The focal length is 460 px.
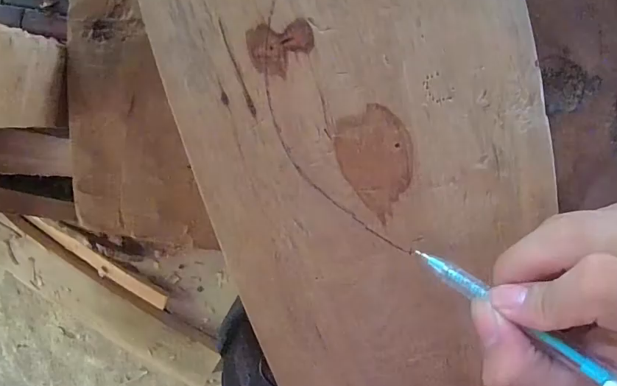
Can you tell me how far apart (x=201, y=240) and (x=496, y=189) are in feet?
0.407

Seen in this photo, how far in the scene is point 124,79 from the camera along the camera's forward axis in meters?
0.171

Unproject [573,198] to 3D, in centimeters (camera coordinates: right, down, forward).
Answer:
(11.8, 0.2, 17.7)

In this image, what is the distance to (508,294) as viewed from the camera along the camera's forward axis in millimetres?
143

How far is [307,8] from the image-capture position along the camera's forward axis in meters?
0.150

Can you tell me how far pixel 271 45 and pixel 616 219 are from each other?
0.445ft

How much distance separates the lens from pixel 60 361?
1.053 meters

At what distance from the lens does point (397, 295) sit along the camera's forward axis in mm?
183

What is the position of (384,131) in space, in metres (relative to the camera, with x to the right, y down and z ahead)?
(0.027, -0.022, 0.162)

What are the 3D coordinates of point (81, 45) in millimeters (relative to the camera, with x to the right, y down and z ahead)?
(-95, -62, 166)

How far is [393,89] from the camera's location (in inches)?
6.23

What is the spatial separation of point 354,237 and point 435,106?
2.31 inches

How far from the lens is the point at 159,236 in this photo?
7.57 inches

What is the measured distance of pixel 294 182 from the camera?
0.170m

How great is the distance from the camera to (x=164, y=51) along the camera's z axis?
15.6cm

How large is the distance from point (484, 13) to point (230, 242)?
131mm
